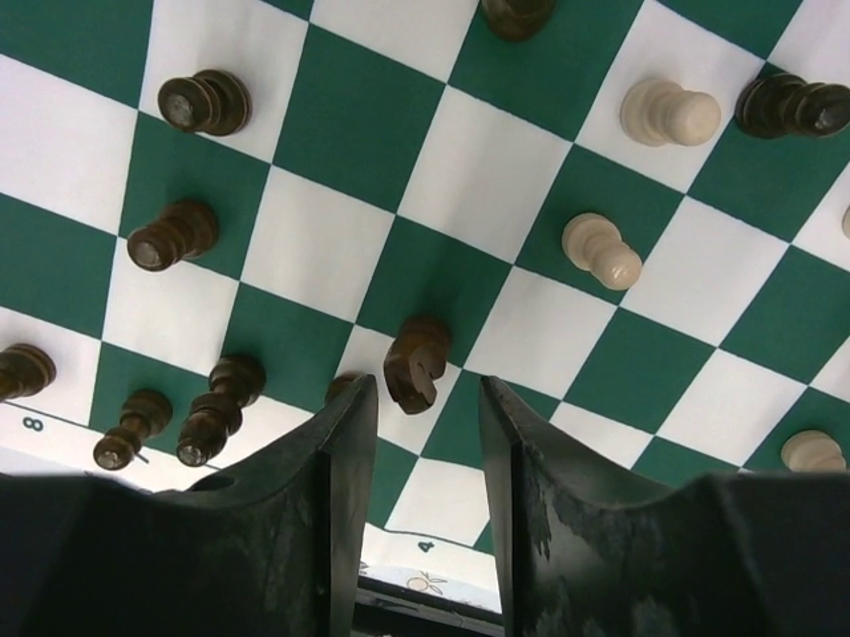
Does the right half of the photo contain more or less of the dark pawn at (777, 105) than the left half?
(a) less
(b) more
(b) more
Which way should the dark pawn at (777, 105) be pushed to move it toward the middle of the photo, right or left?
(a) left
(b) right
(a) left
